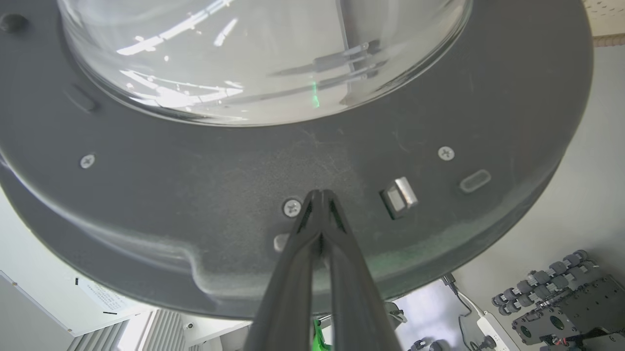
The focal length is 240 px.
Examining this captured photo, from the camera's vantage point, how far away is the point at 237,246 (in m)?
0.122

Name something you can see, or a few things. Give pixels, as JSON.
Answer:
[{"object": "screw", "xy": [292, 207]}, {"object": "metal latch", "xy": [399, 196]}]
